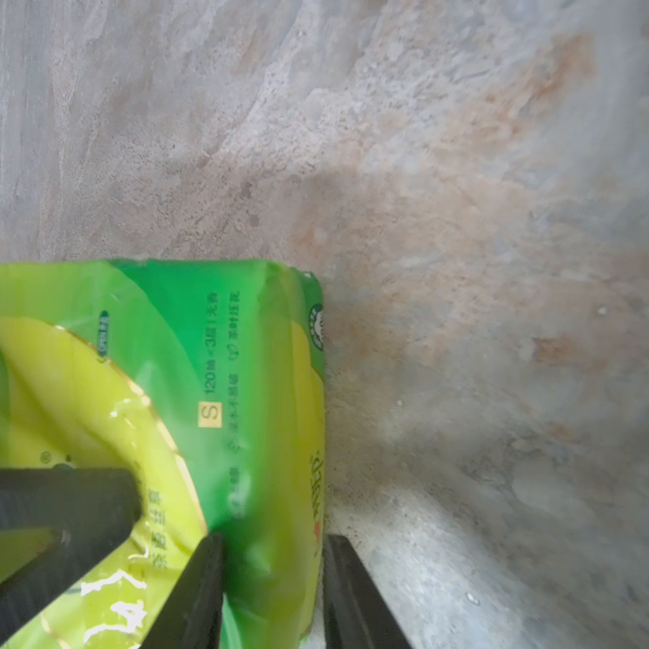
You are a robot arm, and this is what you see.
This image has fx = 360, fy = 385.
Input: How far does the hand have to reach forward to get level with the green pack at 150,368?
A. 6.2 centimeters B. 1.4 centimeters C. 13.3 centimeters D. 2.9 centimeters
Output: D
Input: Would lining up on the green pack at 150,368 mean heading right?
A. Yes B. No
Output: B
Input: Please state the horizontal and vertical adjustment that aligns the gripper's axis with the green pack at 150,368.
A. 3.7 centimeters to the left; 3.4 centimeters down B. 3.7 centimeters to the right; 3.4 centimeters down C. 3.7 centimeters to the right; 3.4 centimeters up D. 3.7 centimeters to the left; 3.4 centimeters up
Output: D
